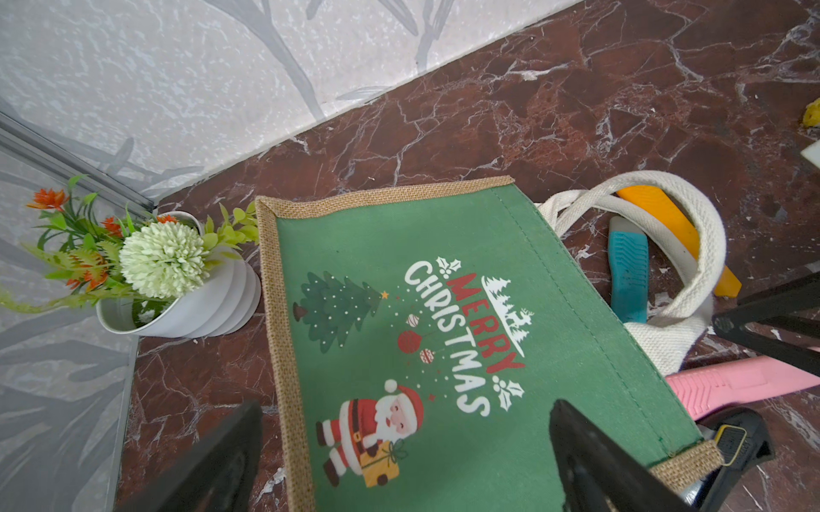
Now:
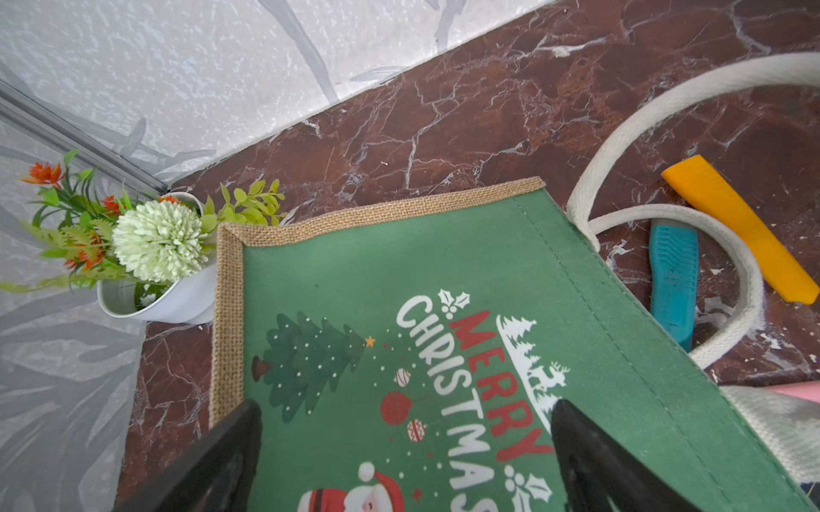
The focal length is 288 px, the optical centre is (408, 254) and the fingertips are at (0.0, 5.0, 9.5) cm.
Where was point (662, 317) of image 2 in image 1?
[620, 311]
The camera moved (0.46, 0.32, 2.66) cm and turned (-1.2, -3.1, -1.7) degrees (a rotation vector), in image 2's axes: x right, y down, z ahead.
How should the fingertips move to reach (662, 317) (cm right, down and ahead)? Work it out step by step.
Match in image 1: (620, 311)
Lens distortion: small
Without the rotation = (620, 311) rotated by (1.2, 3.1, 1.7) degrees = (642, 314)
Parallax in x = 642 - 662 = -20 px
Pixels from centre = 642 - 408 = 234 px
Depth = (focal length × move right - pixels from centre × move ahead) / parallax = (288 × 0.46 - 234 × 2.66) / (-20) = (132.48 - 622.44) / (-20) = -489.96 / (-20) = 24.5 cm
Right of the camera ≈ 21.7 cm
Down from the camera ≈ 5.1 cm
From the fingertips = (right, down, depth) - fingertips = (21.7, 5.1, 24.5) - (0.0, 5.0, 9.5) = (21.7, 0.1, 15.0) cm
Would closing now pinch that exact spot? no
